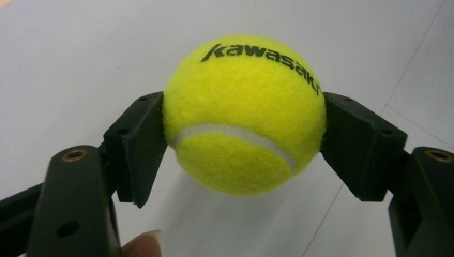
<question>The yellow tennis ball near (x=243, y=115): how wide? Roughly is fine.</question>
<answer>Around 7 centimetres</answer>
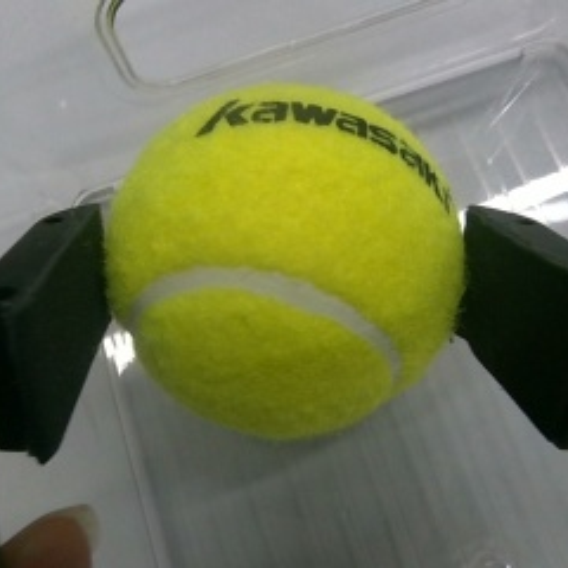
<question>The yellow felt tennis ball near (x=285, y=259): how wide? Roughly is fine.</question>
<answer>Around 7 centimetres</answer>
